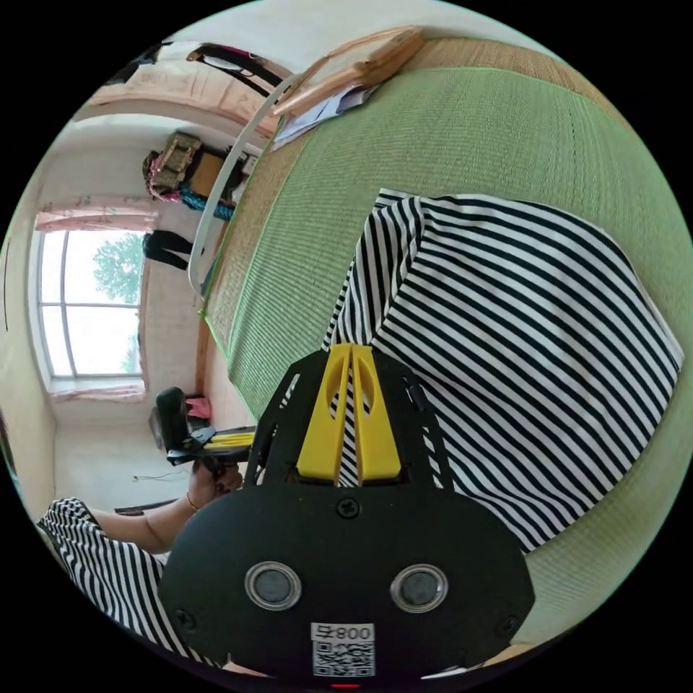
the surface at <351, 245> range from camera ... 18.2 centimetres
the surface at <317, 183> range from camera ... 22.0 centimetres
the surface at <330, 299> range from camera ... 19.6 centimetres
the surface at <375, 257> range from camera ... 15.0 centimetres
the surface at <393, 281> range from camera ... 14.7 centimetres
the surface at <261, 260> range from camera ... 29.9 centimetres
